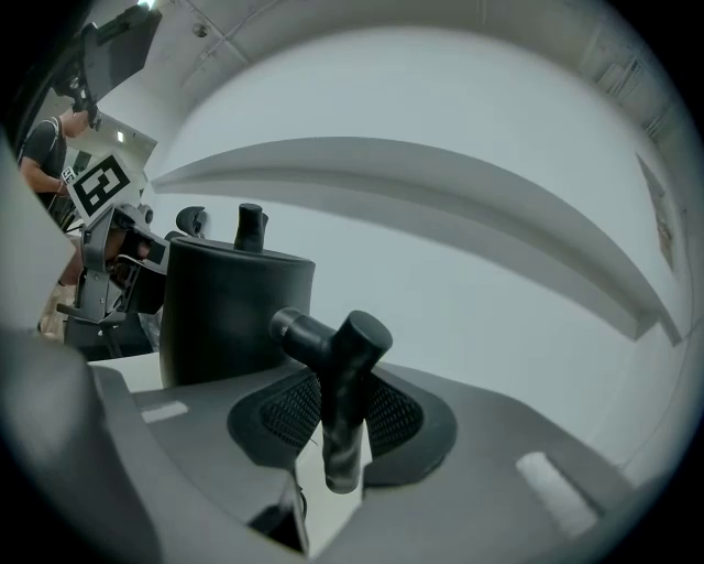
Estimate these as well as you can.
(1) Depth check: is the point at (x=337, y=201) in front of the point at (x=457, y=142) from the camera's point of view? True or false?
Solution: false
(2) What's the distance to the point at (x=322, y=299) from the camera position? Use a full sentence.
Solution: The point at (x=322, y=299) appears at a camera distance of 50.9 cm.
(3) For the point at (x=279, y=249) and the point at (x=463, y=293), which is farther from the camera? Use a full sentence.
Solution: Checking the point at (x=279, y=249) against the point at (x=463, y=293), the farther from the camera turns out to be the point at (x=279, y=249).
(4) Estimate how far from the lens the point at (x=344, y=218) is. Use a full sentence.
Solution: The range from the camera to the point at (x=344, y=218) is 51.3 cm.
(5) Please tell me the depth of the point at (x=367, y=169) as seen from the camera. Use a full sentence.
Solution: The z-distance from the camera to the point at (x=367, y=169) is 46.3 cm.
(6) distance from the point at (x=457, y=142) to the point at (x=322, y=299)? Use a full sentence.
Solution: distance from the point at (x=457, y=142) to the point at (x=322, y=299) is roughly 54.8 cm
